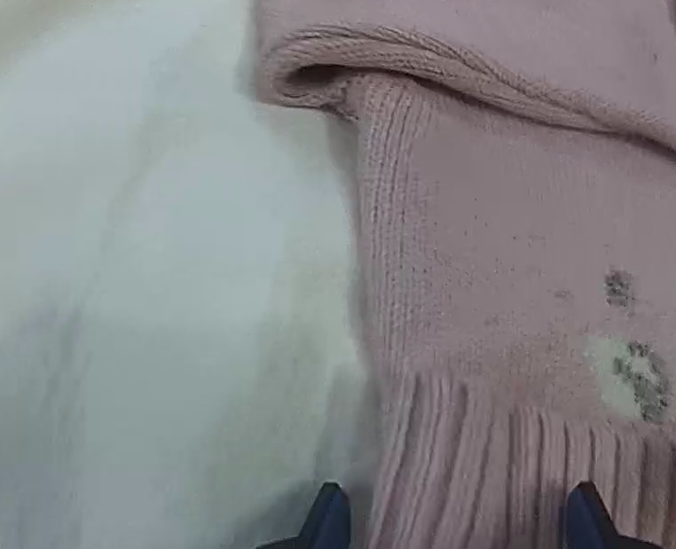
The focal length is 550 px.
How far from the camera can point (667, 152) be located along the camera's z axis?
166 millimetres

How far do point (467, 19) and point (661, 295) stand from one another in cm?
11.0

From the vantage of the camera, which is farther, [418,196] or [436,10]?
[436,10]

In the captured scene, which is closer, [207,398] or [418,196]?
[207,398]

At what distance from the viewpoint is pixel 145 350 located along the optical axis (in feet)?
0.39

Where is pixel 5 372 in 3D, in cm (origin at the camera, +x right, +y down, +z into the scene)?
(-8.2, 1.9, 11.3)

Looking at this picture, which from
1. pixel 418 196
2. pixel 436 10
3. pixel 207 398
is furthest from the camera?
pixel 436 10

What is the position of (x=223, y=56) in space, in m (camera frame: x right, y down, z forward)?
(-0.036, -0.064, 0.148)

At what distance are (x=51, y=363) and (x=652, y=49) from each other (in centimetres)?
23.2

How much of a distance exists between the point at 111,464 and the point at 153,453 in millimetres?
11

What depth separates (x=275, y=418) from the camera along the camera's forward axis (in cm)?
11.7

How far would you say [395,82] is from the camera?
15.1 cm

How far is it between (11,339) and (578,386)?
0.14 m

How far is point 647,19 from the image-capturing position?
0.19 metres

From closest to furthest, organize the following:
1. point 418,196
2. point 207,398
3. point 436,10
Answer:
point 207,398 < point 418,196 < point 436,10

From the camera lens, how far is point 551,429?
122 mm

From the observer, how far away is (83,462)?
0.357 feet

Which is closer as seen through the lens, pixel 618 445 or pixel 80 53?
pixel 618 445

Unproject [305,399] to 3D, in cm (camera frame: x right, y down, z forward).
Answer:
(-0.8, 2.7, 11.9)

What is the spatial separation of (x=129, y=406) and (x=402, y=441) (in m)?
0.06

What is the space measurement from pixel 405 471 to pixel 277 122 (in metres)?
0.10

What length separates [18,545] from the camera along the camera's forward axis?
100 mm

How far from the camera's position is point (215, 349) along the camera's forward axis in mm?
121
